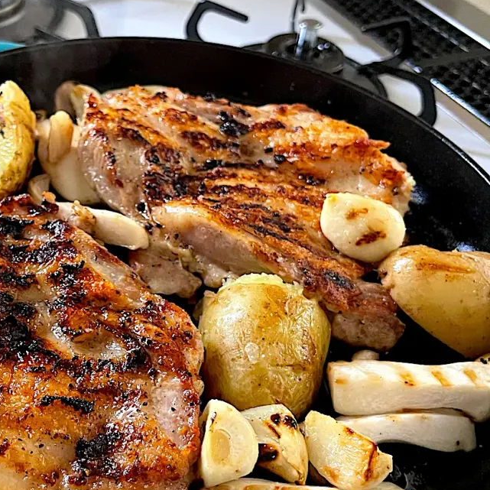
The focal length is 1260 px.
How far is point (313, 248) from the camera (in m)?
0.501
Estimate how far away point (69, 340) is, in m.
0.453
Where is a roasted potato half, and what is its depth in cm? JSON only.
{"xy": [263, 343], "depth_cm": 45.8}
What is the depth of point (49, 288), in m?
0.466
